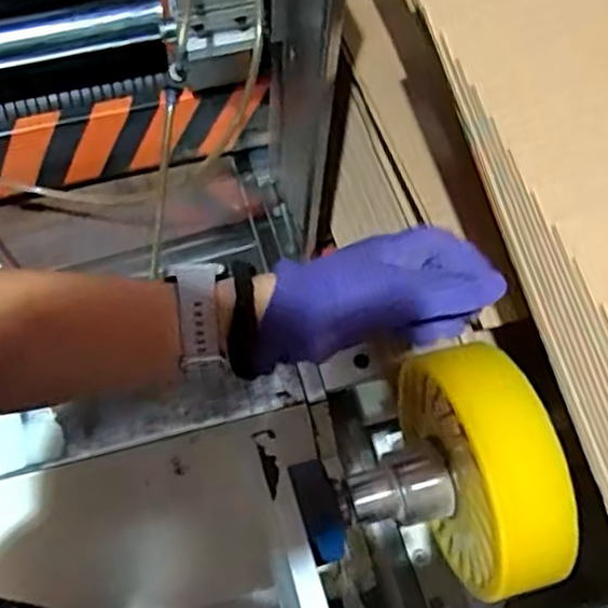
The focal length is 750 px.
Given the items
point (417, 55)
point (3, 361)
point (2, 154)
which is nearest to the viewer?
point (3, 361)

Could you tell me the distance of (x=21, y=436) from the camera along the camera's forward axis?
910 mm

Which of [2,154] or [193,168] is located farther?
[193,168]

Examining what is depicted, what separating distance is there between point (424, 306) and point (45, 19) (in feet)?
2.17

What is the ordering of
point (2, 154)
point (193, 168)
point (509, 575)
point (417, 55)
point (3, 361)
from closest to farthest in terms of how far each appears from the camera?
point (3, 361)
point (509, 575)
point (417, 55)
point (2, 154)
point (193, 168)

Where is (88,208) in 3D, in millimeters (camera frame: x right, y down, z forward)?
(-318, -141, 1090)

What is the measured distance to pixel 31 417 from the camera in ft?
3.01

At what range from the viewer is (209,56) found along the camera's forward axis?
2.691 ft

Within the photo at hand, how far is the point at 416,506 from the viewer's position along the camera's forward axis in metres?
0.48

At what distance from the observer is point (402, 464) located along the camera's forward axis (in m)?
0.50

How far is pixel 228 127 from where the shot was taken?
3.411ft

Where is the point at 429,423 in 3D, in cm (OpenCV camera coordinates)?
(8.4, 8.0, 50.8)

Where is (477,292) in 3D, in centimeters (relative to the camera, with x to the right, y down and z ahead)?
(9.1, -0.6, 39.8)

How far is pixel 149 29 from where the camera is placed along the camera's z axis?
0.88 meters

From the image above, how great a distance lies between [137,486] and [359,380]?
315mm

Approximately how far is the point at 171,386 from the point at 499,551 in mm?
562

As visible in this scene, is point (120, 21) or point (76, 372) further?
point (120, 21)

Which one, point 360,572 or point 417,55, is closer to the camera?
point 417,55

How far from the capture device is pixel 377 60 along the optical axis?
788 millimetres

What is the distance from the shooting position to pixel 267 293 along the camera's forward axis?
394mm

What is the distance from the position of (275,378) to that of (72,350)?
1.868 ft

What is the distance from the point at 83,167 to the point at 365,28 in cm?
42.8

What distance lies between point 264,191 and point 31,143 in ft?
1.13
